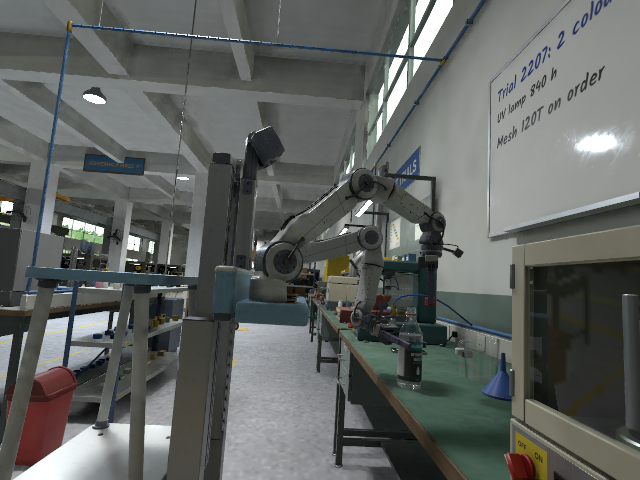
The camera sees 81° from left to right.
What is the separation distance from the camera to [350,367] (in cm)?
202.7

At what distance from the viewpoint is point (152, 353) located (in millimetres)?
4131

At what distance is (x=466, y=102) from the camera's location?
8.028ft

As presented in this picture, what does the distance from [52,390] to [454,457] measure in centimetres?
248.0

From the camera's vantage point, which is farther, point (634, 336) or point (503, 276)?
point (503, 276)

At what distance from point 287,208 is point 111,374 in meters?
18.624

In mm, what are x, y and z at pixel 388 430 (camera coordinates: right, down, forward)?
(475, 1321, 2587)

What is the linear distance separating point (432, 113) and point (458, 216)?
3.682ft

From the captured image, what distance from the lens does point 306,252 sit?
1309 millimetres

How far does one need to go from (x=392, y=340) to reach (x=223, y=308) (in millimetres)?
563

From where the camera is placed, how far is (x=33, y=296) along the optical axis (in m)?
2.531

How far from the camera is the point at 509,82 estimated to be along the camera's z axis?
1.906m

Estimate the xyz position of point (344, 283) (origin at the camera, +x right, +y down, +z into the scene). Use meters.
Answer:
(0.286, 0.508, 4.359)

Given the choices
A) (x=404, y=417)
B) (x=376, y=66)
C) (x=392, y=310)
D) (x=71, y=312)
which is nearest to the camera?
(x=404, y=417)

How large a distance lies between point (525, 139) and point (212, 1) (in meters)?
6.004

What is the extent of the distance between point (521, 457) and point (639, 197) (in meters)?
0.929

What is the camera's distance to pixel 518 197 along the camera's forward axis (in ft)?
5.755

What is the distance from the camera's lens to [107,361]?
13.223 feet

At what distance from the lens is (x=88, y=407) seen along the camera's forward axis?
3119mm

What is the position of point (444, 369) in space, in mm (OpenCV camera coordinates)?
(482, 501, 1444)

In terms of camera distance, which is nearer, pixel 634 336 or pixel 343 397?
pixel 634 336

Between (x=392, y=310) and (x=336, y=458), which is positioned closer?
(x=392, y=310)

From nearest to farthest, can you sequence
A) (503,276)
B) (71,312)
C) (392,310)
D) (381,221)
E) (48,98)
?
(503,276), (392,310), (71,312), (381,221), (48,98)
